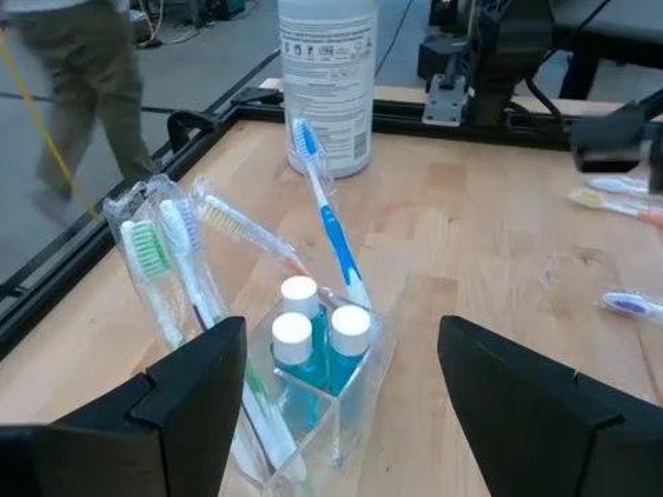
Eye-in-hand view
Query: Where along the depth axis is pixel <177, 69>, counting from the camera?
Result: 334 centimetres or so.
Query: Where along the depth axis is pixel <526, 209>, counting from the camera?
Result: 50 centimetres or so.
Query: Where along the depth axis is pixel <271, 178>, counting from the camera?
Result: 55 centimetres or so.
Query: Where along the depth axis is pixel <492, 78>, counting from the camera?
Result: 58 centimetres or so.
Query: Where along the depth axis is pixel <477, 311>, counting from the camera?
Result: 39 centimetres or so.
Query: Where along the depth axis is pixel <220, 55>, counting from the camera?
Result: 357 centimetres or so.
